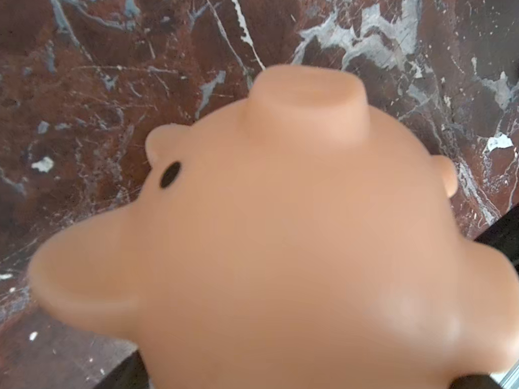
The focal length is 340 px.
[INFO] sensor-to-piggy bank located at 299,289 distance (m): 0.07
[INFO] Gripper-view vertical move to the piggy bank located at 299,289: up
